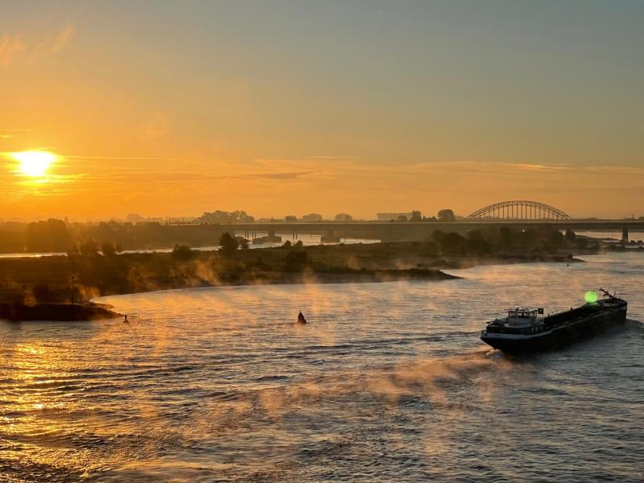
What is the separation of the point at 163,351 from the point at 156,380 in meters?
11.8

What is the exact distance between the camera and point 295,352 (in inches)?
2574

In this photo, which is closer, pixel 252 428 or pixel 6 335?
pixel 252 428

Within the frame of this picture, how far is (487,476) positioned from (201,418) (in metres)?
17.9

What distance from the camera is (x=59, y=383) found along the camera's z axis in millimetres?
53062

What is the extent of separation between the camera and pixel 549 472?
119 ft

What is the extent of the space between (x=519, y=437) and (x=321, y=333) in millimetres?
37835

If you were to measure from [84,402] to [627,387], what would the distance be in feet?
127

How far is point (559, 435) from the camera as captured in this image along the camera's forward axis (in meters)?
41.8

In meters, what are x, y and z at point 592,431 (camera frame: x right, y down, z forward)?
(15.83, 11.11, 42.53)

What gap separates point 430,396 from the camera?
50.4 metres

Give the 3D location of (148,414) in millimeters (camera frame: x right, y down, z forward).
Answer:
(-10767, 10717, 45031)

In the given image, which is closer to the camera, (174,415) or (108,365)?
(174,415)

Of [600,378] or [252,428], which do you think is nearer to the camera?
[252,428]

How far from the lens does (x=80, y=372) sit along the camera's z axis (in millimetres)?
56844

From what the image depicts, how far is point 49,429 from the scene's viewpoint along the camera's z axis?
4216 cm

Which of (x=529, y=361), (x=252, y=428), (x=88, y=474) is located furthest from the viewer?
(x=529, y=361)

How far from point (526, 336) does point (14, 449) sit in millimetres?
48670

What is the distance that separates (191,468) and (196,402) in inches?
467

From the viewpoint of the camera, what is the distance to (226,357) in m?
63.3

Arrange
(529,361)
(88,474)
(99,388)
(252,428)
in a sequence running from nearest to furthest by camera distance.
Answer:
(88,474), (252,428), (99,388), (529,361)

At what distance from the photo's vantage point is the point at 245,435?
135 feet

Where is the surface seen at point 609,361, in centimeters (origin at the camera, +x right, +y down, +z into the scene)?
(2603, 1089, 6562)
